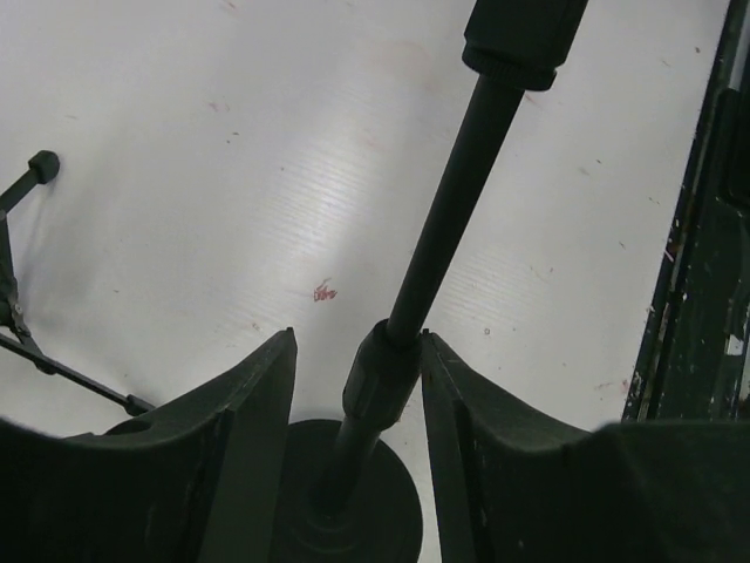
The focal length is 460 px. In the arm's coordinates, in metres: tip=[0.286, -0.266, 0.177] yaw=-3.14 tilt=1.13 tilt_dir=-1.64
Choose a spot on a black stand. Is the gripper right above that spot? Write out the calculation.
Black stand: pixel (353, 527)
Where the gripper would land: (355, 347)
Error right in the image: about 0.011 m
Error up in the image: about -0.083 m
Image right, in the arm's axes = (cos(yaw), sin(yaw)) = (cos(-3.14), sin(-3.14)) = (-1.000, -0.002)
Image up, in the arm's axes = (-sin(yaw), cos(yaw)) = (0.002, -1.000)
Move = error right * image right + error up * image up = 0.011 * (-1.000, -0.002) + (-0.083) * (0.002, -1.000) = (-0.011, 0.083) m
Target = tip + move = (0.286, -0.266) + (-0.011, 0.083) = (0.275, -0.183) m
Distance to move = sqrt((-0.011)^2 + 0.083^2) = 0.084 m
Lined up (within 0.02 m)? 0.084 >= 0.02, so no
